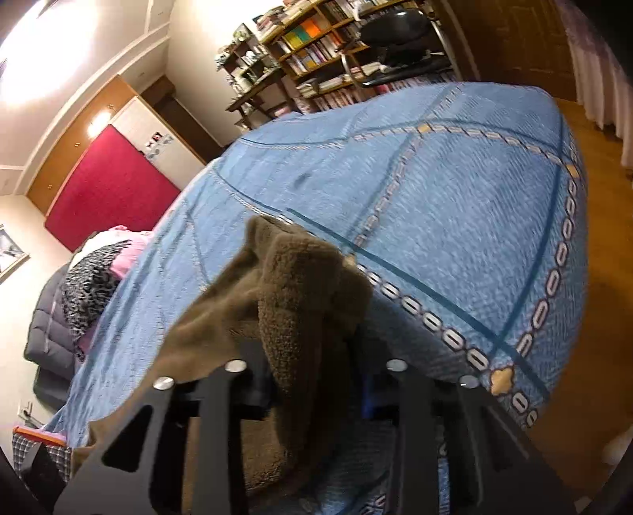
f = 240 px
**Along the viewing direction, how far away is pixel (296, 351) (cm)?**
It's roughly 8.3cm from the lens.

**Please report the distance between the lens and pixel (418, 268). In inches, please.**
Its depth is about 5.1in.

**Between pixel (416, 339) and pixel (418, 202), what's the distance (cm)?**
~9.1cm

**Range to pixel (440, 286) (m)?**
About 0.116m from the camera.

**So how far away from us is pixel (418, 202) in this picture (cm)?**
Depth: 15.2cm.

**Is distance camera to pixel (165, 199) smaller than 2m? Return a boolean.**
False

